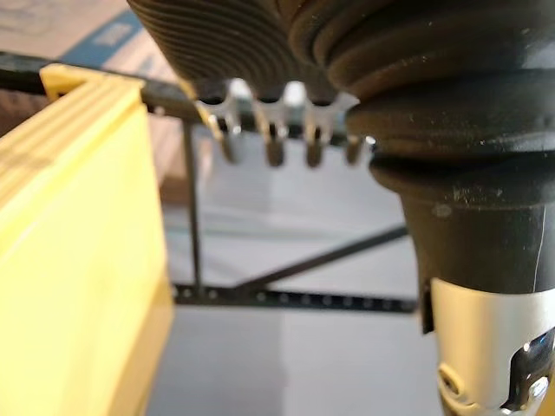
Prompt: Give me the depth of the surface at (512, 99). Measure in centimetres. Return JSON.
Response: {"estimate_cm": 4.4}

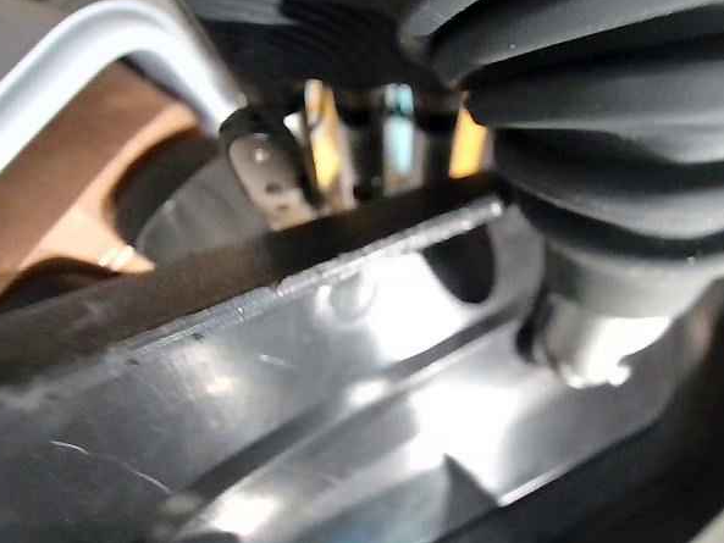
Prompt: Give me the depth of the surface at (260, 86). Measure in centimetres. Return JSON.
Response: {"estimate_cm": 8.9}

